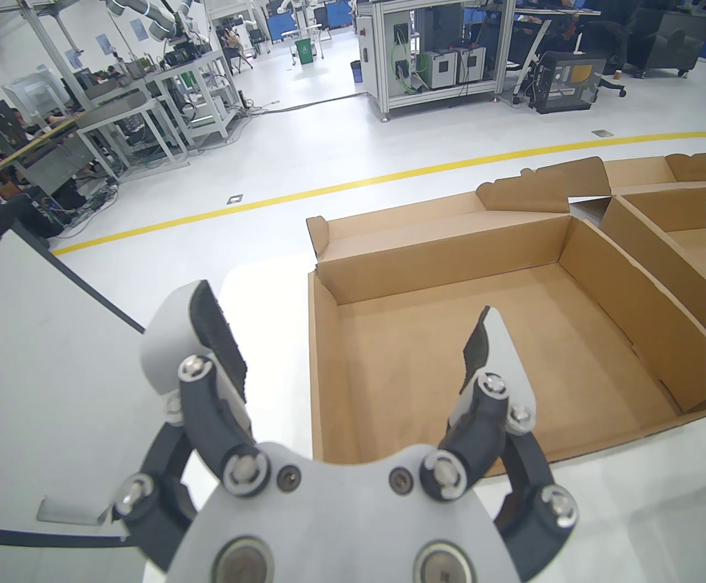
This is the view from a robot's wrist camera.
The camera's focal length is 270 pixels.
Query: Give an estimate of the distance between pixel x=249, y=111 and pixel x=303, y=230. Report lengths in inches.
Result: 122.1 inches
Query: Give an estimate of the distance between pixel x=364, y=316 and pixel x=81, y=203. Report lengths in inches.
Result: 163.0 inches
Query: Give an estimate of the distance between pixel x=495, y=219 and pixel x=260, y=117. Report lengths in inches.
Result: 162.5 inches
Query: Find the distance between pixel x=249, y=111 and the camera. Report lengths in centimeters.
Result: 364.2 centimeters
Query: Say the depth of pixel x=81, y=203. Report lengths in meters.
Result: 2.875 meters
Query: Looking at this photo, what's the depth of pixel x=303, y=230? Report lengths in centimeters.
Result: 171.7 centimeters
